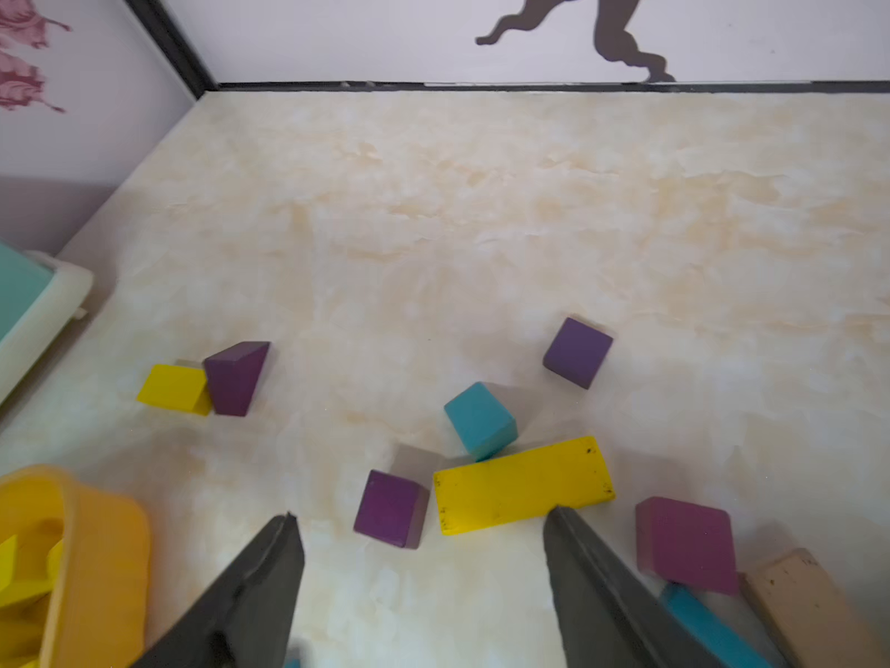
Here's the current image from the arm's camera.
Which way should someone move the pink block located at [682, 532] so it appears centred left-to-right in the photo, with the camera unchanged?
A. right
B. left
B
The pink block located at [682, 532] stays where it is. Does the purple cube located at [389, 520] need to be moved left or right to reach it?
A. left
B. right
B
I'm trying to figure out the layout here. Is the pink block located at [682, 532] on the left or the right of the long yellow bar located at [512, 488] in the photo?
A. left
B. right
B
